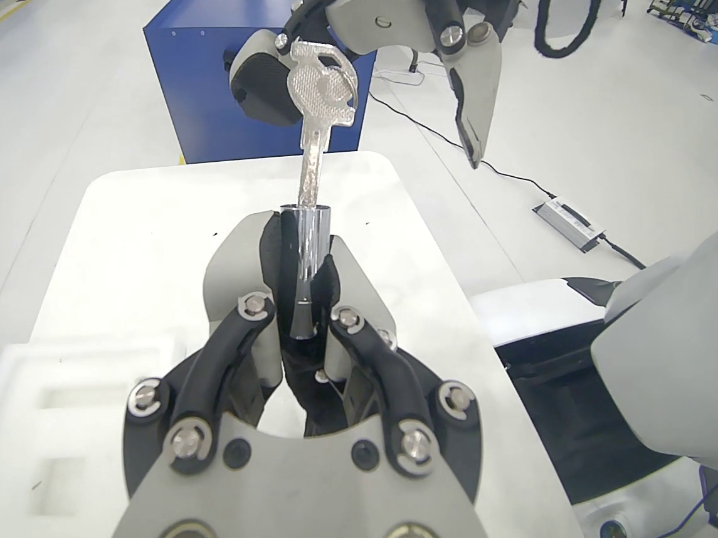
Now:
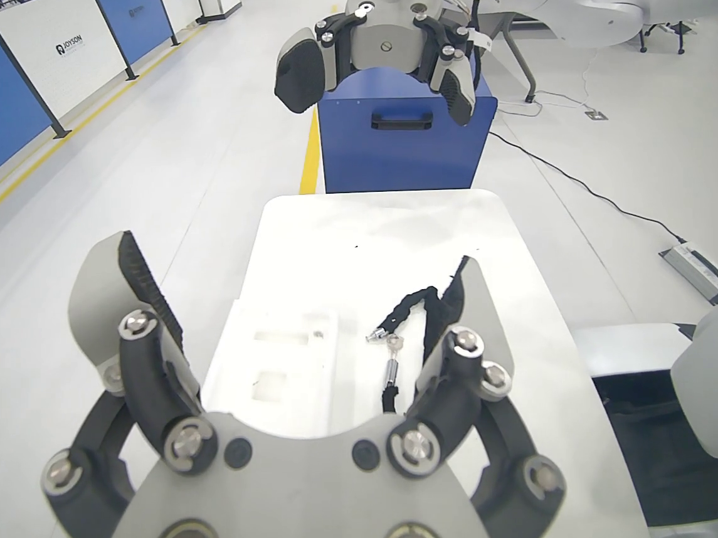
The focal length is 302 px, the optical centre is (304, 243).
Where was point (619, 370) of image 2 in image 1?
[519, 336]
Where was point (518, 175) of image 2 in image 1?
[407, 143]
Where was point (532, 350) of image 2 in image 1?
[436, 346]
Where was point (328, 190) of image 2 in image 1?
[187, 160]
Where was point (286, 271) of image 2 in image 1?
[110, 280]
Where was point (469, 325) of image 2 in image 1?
moved
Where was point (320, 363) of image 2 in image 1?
hidden
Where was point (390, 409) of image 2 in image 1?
hidden
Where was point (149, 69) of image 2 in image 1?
out of view
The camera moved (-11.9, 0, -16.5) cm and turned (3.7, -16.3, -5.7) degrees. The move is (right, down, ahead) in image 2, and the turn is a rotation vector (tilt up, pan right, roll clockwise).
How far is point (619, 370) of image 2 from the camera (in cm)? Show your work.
Match in image 1: (519, 336)
Lens distortion: too large to triangulate
Depth ≈ 65.1 cm
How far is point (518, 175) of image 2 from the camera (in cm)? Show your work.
Match in image 1: (407, 143)
Lens distortion: small
Without the rotation = (407, 143) rotated by (-3.7, 16.3, 5.7) degrees = (524, 167)
Disparity in y = 167 - 175 = -8 px, too small to triangulate
Depth ≈ 171.3 cm
